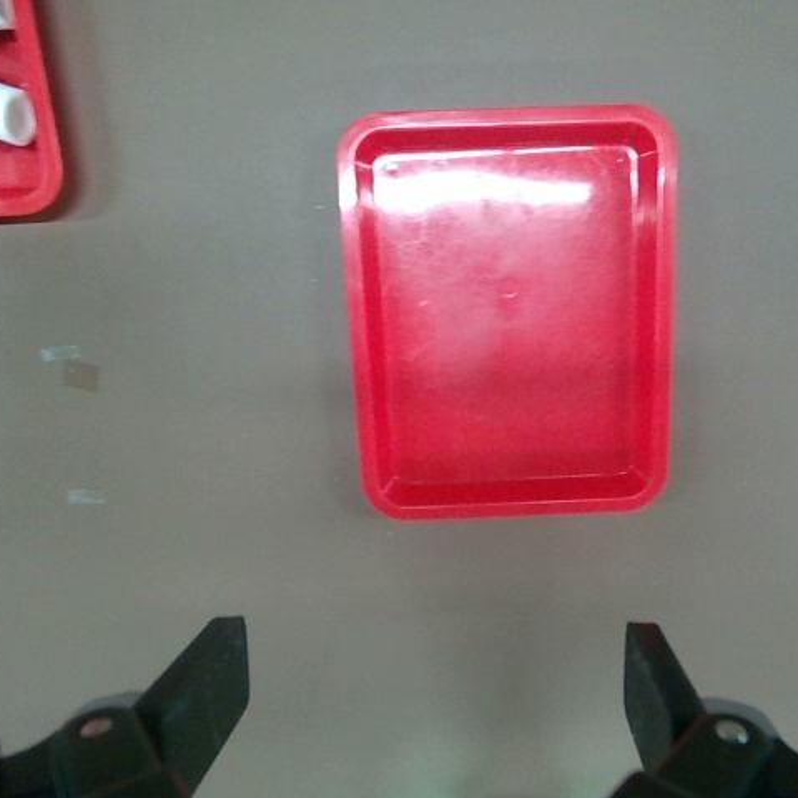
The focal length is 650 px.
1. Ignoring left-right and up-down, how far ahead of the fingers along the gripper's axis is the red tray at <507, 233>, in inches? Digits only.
15.5
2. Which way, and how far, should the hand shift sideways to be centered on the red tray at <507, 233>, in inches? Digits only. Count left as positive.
-1.3
